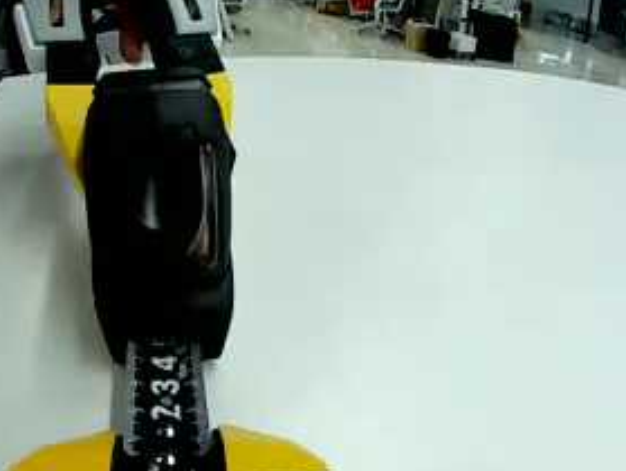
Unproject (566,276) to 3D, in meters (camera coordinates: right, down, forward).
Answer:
(0.139, 0.023, 0.228)

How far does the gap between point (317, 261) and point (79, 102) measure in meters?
0.124

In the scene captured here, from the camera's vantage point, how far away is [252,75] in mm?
468

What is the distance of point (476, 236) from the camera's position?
0.816 ft

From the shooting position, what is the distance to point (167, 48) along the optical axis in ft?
0.653

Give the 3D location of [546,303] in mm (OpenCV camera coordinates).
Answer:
(115, 33, 207)

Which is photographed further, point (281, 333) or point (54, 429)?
point (281, 333)

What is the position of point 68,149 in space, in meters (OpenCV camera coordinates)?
(-0.092, -0.033, 0.161)

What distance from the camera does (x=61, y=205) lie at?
0.734 feet

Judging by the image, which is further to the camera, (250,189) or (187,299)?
(250,189)

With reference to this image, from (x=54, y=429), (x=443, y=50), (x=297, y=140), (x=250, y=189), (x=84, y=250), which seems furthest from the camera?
(x=443, y=50)

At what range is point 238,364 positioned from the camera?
15.8 cm

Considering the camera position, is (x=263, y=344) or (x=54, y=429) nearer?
(x=54, y=429)

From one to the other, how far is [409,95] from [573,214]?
22.8 cm

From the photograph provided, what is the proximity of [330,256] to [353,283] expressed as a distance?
0.067 ft

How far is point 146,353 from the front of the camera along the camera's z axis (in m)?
0.136

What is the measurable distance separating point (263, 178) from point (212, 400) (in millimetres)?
158

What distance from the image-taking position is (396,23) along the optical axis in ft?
14.154

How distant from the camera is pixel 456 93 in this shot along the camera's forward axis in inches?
19.48

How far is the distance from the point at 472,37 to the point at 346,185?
165.80 inches

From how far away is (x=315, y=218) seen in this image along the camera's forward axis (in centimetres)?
24.5

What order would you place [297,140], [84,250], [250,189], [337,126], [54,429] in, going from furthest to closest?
1. [337,126]
2. [297,140]
3. [250,189]
4. [84,250]
5. [54,429]

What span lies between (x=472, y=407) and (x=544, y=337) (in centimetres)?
5.8
